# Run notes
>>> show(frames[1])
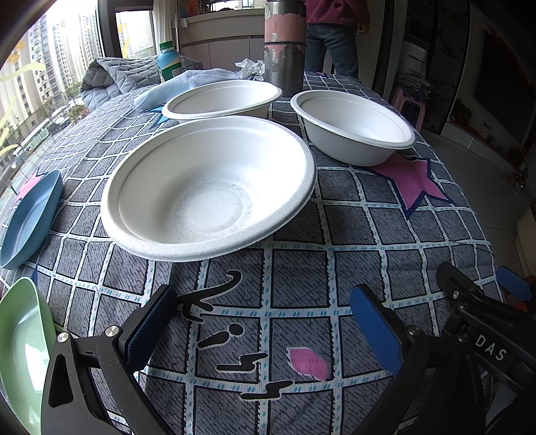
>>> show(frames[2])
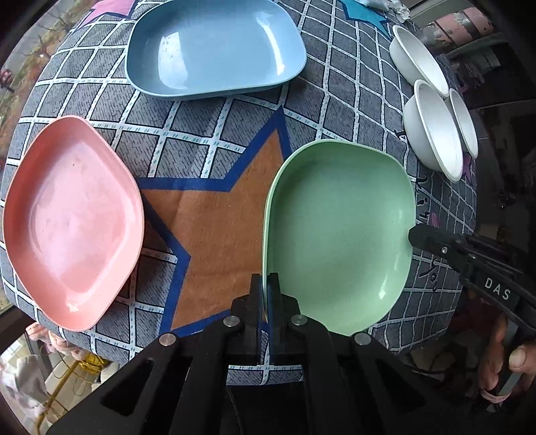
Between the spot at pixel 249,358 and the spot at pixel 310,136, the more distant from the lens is the spot at pixel 310,136.
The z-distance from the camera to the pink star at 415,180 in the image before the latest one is 6.8 inches.
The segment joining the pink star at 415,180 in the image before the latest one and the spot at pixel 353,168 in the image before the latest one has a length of 3.0 inches.
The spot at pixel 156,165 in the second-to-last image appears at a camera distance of 5.5 inches.
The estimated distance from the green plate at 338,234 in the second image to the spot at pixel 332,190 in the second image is 1.3 inches.
